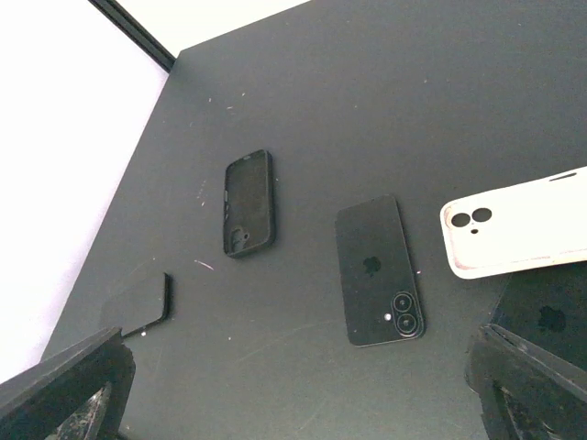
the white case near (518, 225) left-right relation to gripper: right
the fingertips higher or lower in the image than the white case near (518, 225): lower
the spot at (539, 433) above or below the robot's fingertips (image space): below
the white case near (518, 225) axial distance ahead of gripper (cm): 19
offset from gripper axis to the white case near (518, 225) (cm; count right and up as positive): (18, -6)
